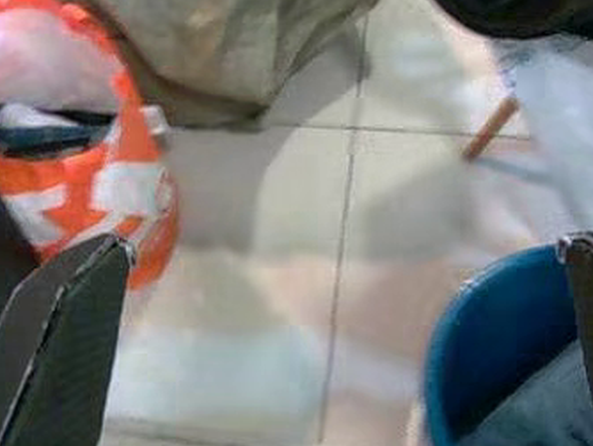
Which one's further back, the surface at (341, 157) or the surface at (339, 354)?
Answer:
The surface at (341, 157)
Distance of the surface at (341, 157) relative to the surface at (371, 114) (cm)?
Answer:
Roughly 10.1cm
checking depth order, the surface at (128, 86) or the surface at (371, 114) nearer the camera?
Answer:
The surface at (128, 86)
the depth at the surface at (428, 242) (cm)?
Answer:
Roughly 99.8cm
How far away does the surface at (435, 233) sit from the point where this was shot (cm)?
Answer:
Roughly 100.7cm
